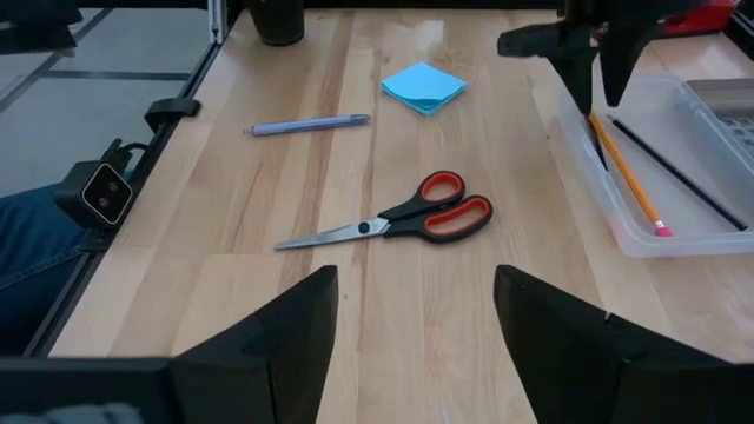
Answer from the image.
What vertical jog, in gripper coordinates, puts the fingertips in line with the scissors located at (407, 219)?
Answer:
down by 70 mm
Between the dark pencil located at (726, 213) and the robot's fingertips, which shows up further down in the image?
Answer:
the robot's fingertips
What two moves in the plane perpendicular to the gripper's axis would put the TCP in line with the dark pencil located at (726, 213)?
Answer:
right by 299 mm, down by 62 mm
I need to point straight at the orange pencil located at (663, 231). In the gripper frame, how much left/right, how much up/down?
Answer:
right by 233 mm, down by 72 mm
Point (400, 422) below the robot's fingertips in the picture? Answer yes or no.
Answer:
yes
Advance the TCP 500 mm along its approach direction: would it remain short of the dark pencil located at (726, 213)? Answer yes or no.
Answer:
no
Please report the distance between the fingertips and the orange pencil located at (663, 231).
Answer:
approx 317 mm
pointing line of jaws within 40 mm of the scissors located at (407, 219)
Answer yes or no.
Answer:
no
